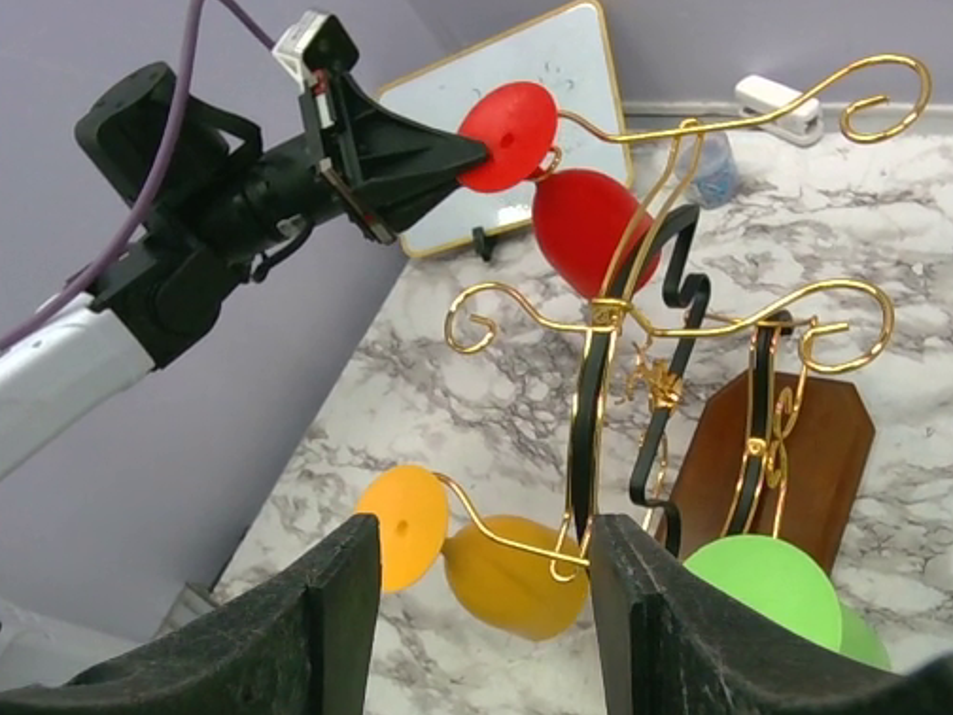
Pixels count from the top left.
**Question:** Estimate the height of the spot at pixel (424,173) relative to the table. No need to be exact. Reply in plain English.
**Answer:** Its height is 320 mm.

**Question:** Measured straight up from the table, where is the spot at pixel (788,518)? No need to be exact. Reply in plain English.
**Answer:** It's 15 mm up.

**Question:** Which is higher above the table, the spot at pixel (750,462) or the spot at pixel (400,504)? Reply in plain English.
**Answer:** It's the spot at pixel (400,504).

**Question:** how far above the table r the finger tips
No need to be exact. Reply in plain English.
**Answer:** I'd estimate 454 mm.

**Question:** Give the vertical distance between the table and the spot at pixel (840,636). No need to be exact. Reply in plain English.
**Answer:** Its height is 263 mm.

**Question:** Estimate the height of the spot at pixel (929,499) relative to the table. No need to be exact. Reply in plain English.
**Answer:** It's 0 mm up.

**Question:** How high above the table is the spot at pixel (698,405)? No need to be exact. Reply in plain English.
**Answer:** Its height is 0 mm.

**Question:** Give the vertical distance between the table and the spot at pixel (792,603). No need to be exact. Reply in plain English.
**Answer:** It's 262 mm up.

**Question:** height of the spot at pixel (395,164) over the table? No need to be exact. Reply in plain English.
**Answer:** It's 326 mm up.

